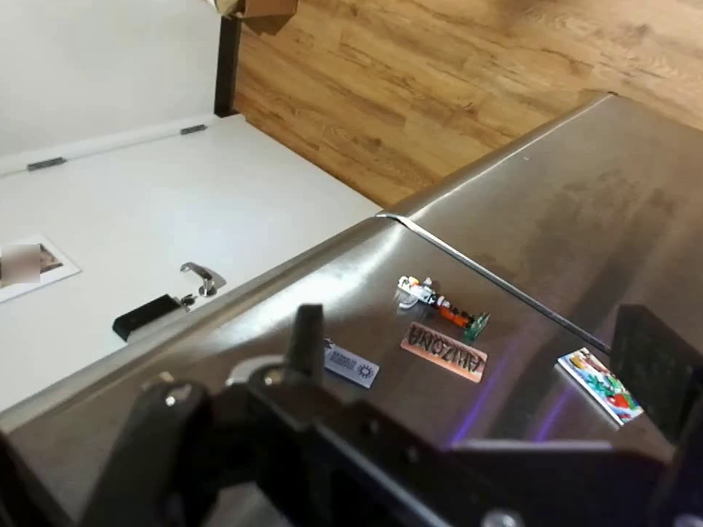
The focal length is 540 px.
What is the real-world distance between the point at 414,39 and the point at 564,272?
64.01 inches

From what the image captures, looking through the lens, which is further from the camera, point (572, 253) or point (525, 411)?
point (572, 253)

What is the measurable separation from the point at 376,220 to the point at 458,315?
0.625 ft

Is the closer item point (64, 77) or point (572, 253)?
point (572, 253)

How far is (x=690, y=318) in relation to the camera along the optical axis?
705mm

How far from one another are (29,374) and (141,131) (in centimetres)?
130.9

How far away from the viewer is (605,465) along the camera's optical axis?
0.298ft

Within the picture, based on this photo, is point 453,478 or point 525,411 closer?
point 453,478

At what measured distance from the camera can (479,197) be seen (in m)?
0.84

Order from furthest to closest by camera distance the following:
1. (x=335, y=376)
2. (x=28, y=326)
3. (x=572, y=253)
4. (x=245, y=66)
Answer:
(x=245, y=66), (x=28, y=326), (x=572, y=253), (x=335, y=376)

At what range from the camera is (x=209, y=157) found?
7.700 ft

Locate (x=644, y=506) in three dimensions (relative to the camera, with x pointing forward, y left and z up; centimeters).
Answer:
(8.0, -4.4, -3.7)

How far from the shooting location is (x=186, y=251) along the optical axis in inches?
71.36

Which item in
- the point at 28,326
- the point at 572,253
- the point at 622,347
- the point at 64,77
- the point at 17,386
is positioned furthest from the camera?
the point at 64,77

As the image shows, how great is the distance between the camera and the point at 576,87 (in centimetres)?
173.2

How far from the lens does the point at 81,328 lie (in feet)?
4.78

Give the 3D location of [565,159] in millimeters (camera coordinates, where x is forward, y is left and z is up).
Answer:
(1077, -434, 210)

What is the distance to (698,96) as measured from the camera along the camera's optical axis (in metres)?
1.52

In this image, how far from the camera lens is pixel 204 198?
82.30 inches

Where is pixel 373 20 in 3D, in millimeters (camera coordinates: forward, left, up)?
(2182, -88, 987)

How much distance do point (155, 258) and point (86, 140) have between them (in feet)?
2.37

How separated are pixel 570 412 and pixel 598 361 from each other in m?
0.10

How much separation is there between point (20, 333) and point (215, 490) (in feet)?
5.00
